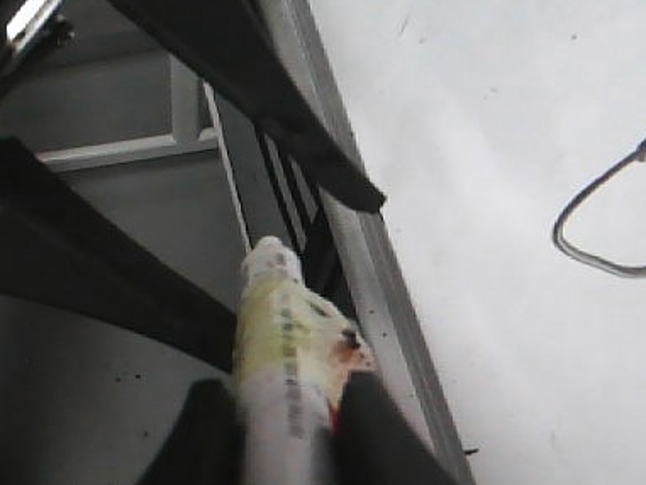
> Give me the range from the camera to the rail seen at (375,273). A rough figure will do.
27 centimetres or so.
> Who is nearer to the camera, the spot at pixel (370,226) or the marker seen at (284,389)?
The marker seen at (284,389) is closer.
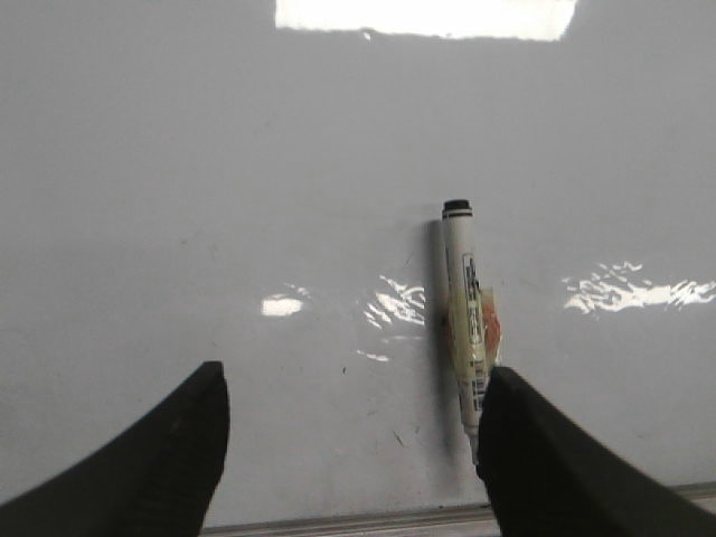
> Give me the range from the camera to the marker seen at (468,324). A rough figure will do.
27 centimetres or so.
> Who is nearer to the camera, the spot at pixel (624,336) or the spot at pixel (222,413)?
The spot at pixel (222,413) is closer.
